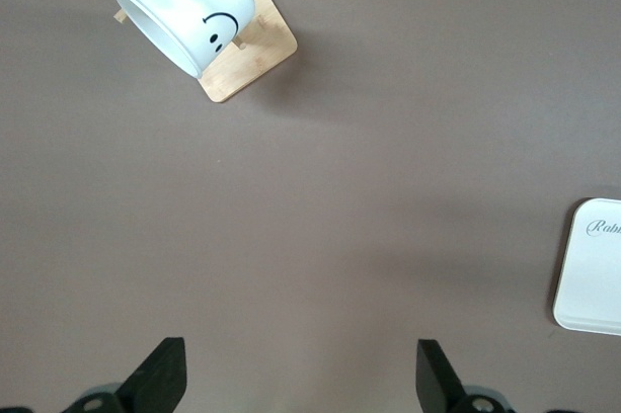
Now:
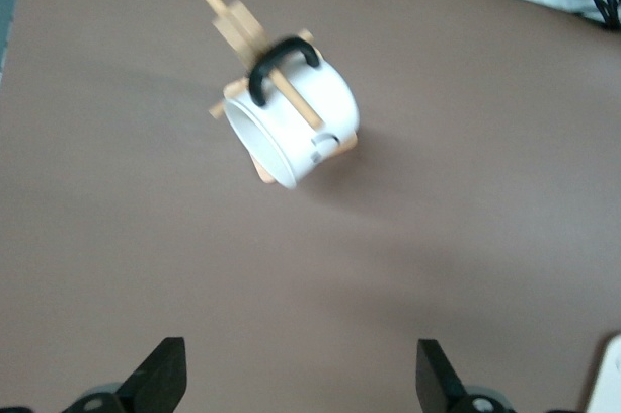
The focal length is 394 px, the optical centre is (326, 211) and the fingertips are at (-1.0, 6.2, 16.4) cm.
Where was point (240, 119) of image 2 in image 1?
[140, 17]
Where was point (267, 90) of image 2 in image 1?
out of view
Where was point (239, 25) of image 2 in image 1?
out of view
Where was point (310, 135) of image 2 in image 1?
[198, 14]
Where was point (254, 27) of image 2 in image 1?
out of view
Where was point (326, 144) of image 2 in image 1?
[221, 24]
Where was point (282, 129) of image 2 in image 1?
[168, 11]
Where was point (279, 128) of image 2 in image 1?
[165, 11]
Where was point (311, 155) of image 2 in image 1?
[210, 38]
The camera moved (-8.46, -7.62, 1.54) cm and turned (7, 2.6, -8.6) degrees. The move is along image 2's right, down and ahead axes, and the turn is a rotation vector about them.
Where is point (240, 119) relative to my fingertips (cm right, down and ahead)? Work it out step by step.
In image 1: (140, 17)
Lens distortion: small
With the camera's turn undone = (140, 17) rotated by (-7, -2.6, 8.6) degrees = (155, 45)
Shift in x = 155 − 240 = -85 px
Pixels from centre = 155 − 326 = -171 px
Depth = (focal length × move right − pixels from centre × move ahead) / shift = (394 × (-8.46) − (-171) × 1.54) / (-85) = (-3333.24 − (-263.34)) / (-85) = -3069.9 / (-85) = 36.1 cm
Right of the camera = (x − centre x) × depth / focal length = (240 − 326) × 36.1 / 394 = -7.9 cm
Down from the camera = (y − centre y) × depth / focal length = (119 − 211) × 36.1 / 394 = -8.4 cm
From the fingertips = (right, down, depth) − fingertips = (-7.9, -8.4, 36.1) − (-1.0, 6.2, 16.4) = (-6.9, -14.6, 19.7) cm
Would the fingertips close on that exact spot? no
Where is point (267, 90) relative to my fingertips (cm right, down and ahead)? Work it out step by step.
In image 1: out of view, so can't triangulate
Depth ≈ 31.4 cm
Right of the camera = (x − centre x) × depth / focal length = (267 − 326) × 31.4 / 394 = -4.7 cm
Down from the camera = (y − centre y) × depth / focal length = (90 − 211) × 31.4 / 394 = -9.6 cm
From the fingertips = (right, down, depth) − fingertips = (-4.7, -9.6, 31.4) − (-1.0, 6.2, 16.4) = (-3.7, -15.8, 15.0) cm
Would the fingertips close on that exact spot? no
